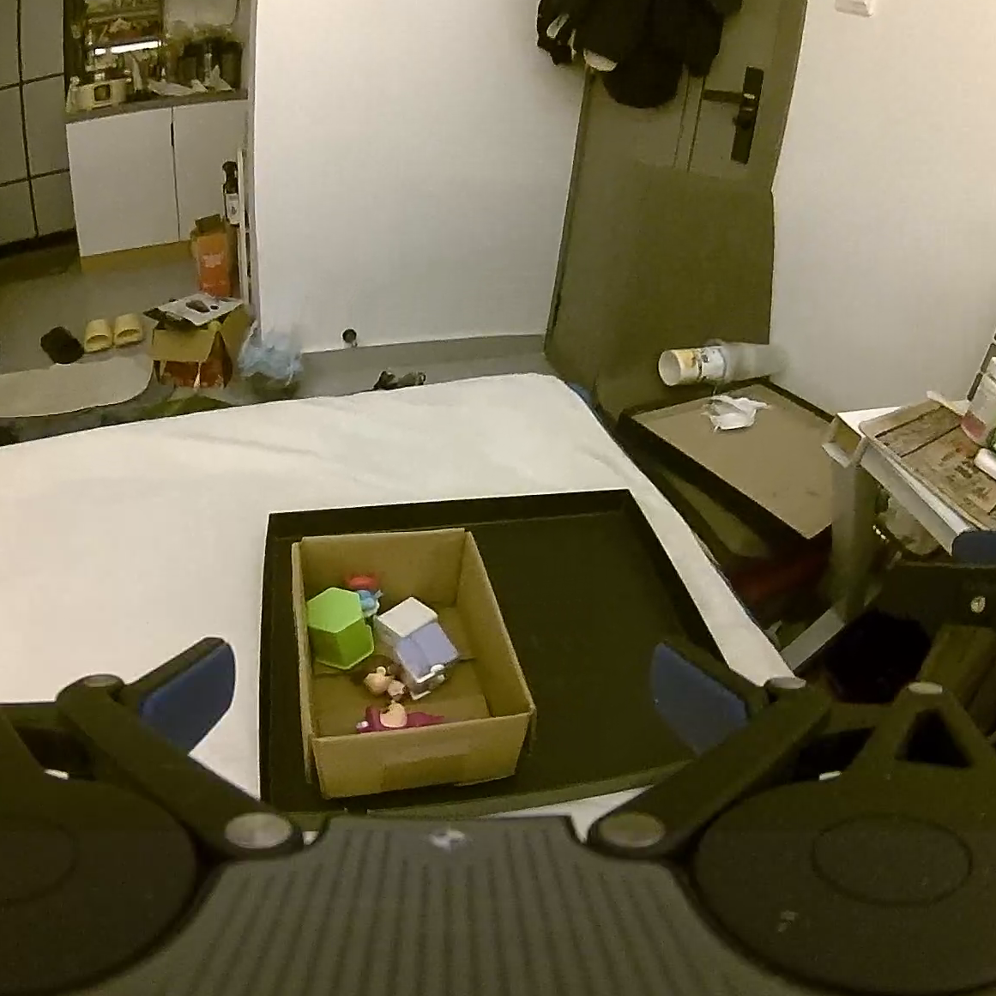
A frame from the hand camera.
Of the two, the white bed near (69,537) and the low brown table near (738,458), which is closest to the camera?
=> The white bed.
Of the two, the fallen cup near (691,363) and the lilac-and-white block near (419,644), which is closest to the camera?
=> The lilac-and-white block.
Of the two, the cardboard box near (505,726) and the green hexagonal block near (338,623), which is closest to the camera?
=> The cardboard box.
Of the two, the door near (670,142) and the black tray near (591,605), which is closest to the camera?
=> The black tray.
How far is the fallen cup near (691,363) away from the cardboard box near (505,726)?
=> 31.1 in.
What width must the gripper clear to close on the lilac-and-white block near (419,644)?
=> 2.0 in.
